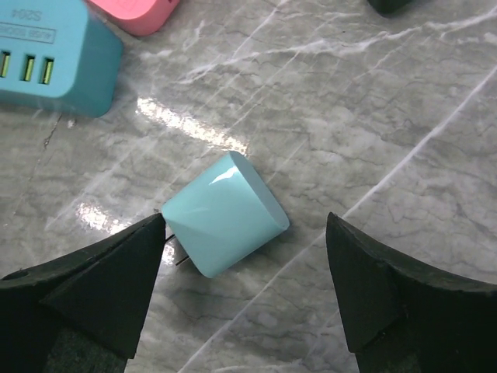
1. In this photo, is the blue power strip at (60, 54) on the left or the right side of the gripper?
Left
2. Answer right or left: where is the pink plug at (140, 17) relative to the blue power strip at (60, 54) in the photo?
Right
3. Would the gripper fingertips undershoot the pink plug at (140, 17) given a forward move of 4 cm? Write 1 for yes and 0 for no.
1
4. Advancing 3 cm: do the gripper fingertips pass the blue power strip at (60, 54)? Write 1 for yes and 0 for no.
0
